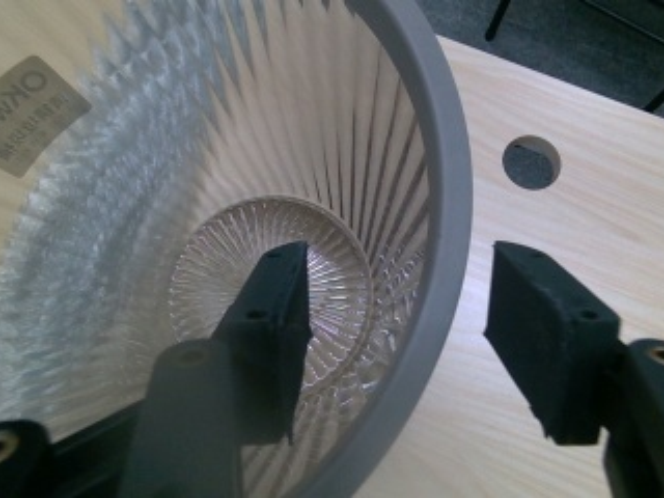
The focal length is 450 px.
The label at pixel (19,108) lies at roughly 20.6 cm from the camera.
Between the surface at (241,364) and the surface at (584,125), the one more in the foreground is the surface at (241,364).
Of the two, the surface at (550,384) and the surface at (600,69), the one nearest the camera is the surface at (550,384).
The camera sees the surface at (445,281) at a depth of 10.4 cm.
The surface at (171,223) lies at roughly 34.1 cm from the camera.
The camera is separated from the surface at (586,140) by 37.6 cm.
